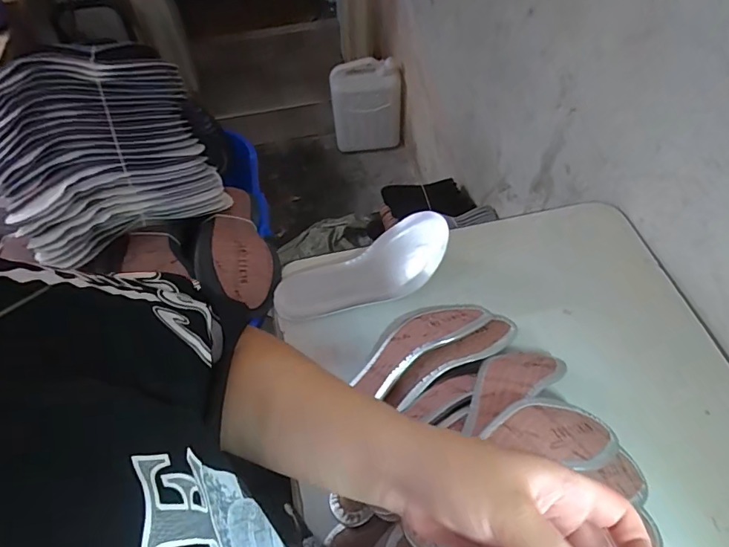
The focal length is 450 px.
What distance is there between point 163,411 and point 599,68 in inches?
27.57

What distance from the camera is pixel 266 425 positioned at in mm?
314

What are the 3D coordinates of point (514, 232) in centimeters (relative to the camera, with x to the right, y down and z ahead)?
(21.3, -5.8, 63.4)

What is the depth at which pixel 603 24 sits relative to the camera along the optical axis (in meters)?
0.597

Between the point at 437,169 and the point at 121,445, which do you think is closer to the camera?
the point at 121,445

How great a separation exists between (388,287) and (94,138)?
16.19 inches

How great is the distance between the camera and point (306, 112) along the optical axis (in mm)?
1697

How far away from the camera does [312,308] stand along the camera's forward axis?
1.916 ft

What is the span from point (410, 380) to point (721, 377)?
36.2 cm

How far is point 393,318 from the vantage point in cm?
58.5

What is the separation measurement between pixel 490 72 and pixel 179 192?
67.2 cm

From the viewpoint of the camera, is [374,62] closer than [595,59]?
No

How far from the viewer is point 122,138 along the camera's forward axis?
1.891 feet

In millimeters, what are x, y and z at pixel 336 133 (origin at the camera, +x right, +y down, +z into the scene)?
(-110, -555, 1771)

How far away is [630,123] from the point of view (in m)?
0.619

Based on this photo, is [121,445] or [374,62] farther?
[374,62]

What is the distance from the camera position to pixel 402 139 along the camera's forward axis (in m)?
1.705

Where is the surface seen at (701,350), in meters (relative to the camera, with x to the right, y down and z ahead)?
(0.408, 0.093, 0.541)

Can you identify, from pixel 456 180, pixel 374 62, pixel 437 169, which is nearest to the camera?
pixel 456 180

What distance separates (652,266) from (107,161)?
715 millimetres

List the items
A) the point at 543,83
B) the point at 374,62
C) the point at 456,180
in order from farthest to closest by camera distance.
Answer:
1. the point at 374,62
2. the point at 456,180
3. the point at 543,83

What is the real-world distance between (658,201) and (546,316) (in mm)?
213

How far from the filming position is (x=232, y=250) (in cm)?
60.1
